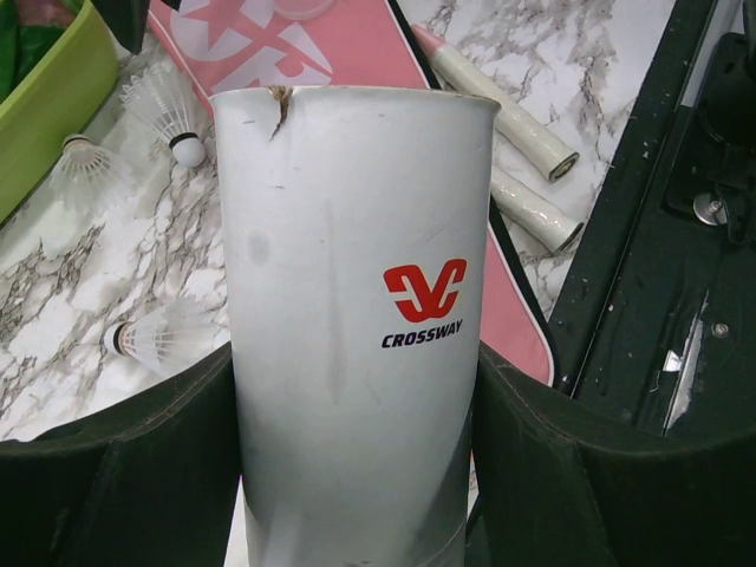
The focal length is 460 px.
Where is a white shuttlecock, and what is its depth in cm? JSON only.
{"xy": [158, 97], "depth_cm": 45.3}
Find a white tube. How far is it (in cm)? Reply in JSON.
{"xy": [521, 203], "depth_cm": 35.8}
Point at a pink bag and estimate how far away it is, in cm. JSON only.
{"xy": [232, 44], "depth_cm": 42.9}
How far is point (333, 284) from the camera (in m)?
0.09
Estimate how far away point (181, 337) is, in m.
0.36
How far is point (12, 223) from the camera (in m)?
0.41
